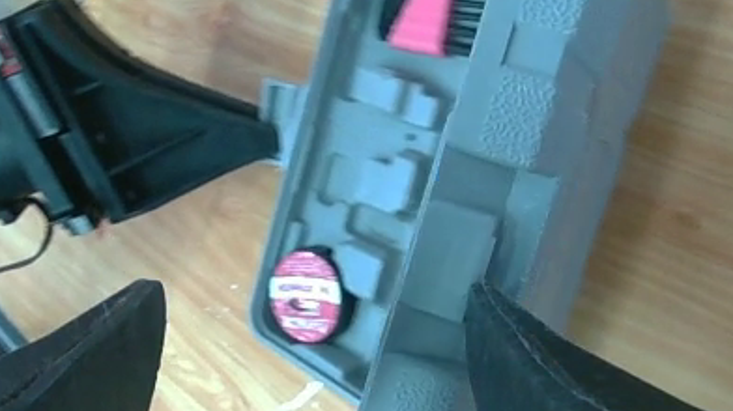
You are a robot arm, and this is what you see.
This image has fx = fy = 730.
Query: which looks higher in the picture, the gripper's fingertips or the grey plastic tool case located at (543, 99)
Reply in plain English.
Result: The grey plastic tool case located at (543, 99) is higher in the picture.
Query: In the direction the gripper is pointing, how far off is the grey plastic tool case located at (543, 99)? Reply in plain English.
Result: Only counting the approach direction, the grey plastic tool case located at (543, 99) is forward of the fingertip plane by 1.3in.
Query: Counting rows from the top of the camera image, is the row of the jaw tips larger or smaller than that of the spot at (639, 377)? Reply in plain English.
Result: The row number is smaller for the jaw tips.
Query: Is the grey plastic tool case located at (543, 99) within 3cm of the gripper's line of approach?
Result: no
